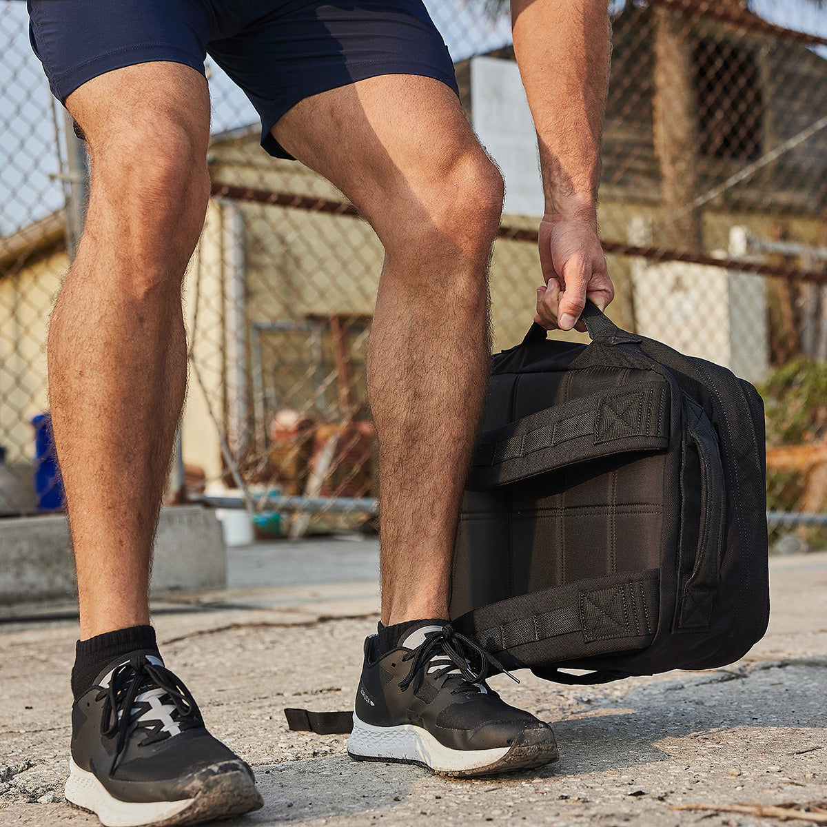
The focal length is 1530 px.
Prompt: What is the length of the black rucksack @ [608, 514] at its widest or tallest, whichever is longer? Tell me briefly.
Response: Around 0.52 m, longest side.

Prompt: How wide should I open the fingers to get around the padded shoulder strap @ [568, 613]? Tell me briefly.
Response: About 0.07 m.

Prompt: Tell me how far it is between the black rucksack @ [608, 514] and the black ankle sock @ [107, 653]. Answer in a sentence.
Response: I'd say 0.52 m.

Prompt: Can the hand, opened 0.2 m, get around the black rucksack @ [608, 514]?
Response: no

